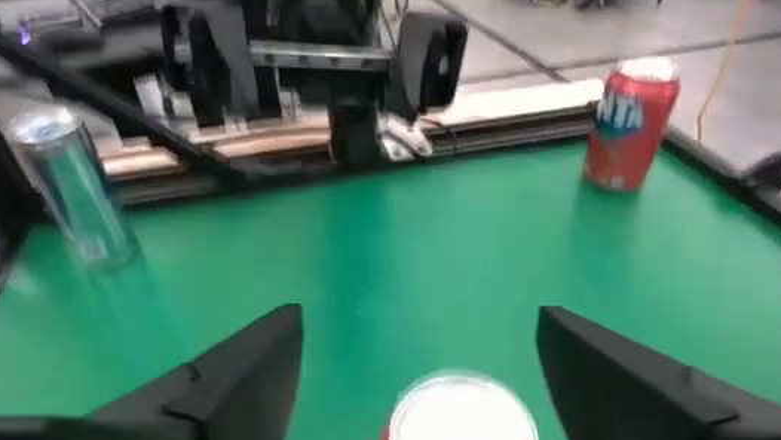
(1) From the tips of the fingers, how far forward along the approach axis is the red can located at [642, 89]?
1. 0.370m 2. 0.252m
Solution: 1.
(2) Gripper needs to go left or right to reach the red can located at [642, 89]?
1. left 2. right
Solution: 2.
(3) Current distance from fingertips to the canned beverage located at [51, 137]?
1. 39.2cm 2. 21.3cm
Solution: 1.
